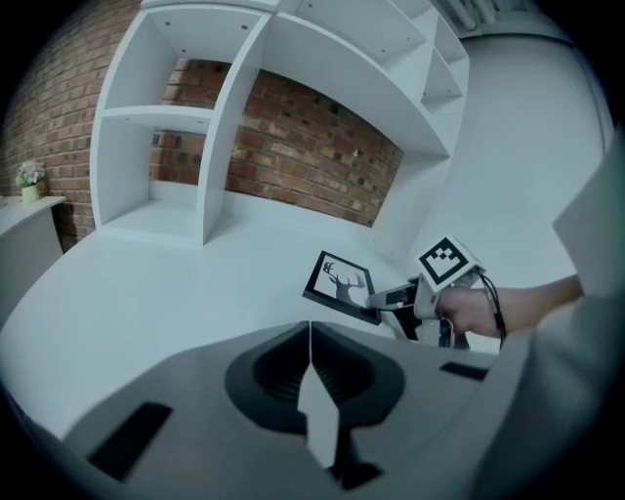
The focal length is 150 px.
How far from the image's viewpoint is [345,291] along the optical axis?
0.292 metres

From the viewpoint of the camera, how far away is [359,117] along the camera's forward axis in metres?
0.500

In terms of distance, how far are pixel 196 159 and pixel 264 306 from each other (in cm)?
55.1

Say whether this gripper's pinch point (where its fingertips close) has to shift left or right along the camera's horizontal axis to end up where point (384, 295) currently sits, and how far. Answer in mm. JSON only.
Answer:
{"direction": "right", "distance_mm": 117}

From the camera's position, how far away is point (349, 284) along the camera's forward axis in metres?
0.320

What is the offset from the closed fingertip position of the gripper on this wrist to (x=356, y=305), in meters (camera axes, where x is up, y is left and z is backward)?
(-0.052, -0.080, -0.156)

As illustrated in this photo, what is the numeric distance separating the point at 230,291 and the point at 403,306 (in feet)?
0.878

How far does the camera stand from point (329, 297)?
0.260 meters

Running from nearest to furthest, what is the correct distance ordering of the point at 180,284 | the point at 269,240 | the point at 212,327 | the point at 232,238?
1. the point at 212,327
2. the point at 180,284
3. the point at 232,238
4. the point at 269,240

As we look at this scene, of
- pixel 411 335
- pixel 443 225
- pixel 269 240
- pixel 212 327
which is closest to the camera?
pixel 212 327

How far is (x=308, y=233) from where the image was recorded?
1.815ft

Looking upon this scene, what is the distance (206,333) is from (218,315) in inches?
1.15

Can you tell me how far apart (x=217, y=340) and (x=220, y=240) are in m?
0.237

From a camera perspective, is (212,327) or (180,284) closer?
(212,327)

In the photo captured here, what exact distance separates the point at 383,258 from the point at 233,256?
1.891 ft

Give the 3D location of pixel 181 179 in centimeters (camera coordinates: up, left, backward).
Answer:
(25.7, 46.7, -40.0)

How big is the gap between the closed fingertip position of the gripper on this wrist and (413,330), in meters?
0.199

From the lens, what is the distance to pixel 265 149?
0.466 m

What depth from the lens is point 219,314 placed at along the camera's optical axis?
0.167 metres

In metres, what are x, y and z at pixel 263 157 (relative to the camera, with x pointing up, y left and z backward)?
(0.342, 0.176, -0.479)

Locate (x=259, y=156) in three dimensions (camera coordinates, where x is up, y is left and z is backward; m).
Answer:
(0.344, 0.189, -0.473)

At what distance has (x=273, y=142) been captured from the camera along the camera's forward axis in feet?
1.518

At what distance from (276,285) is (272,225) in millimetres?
308

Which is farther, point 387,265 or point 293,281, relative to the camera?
point 387,265

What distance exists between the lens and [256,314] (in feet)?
0.626

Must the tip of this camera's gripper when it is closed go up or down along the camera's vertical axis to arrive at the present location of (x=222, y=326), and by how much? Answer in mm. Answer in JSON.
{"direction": "down", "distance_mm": 42}
